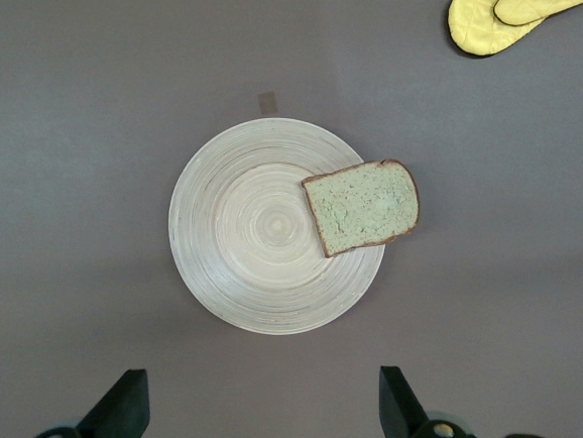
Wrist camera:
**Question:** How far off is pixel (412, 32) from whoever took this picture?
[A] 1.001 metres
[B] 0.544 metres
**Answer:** B

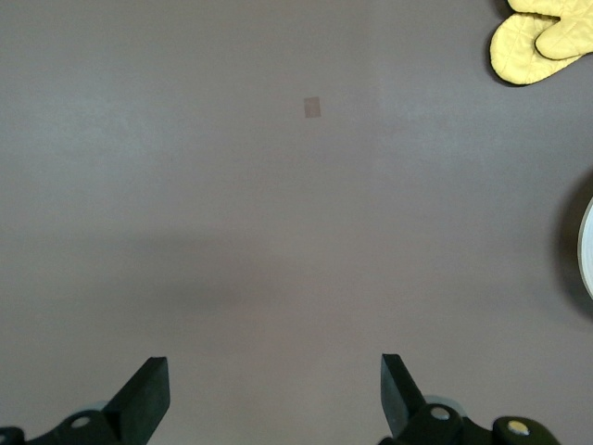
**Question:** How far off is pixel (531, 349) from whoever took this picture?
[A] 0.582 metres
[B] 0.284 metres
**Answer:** A

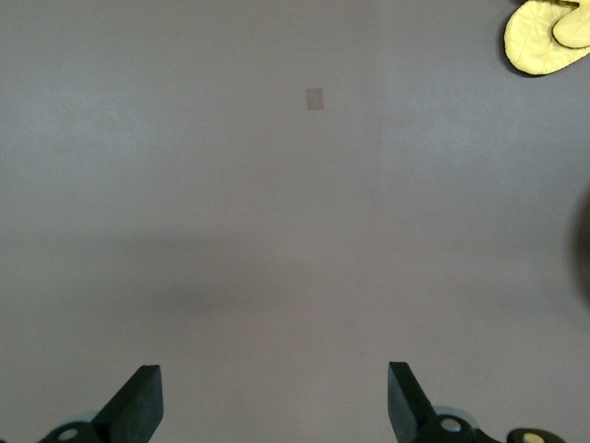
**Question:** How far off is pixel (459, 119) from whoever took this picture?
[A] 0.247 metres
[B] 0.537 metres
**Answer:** B

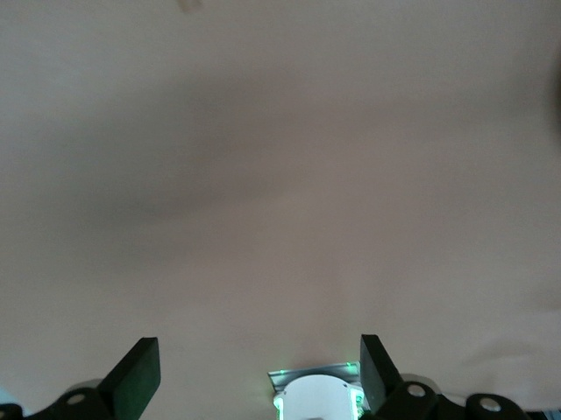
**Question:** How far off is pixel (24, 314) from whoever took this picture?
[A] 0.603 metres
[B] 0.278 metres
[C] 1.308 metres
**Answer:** A

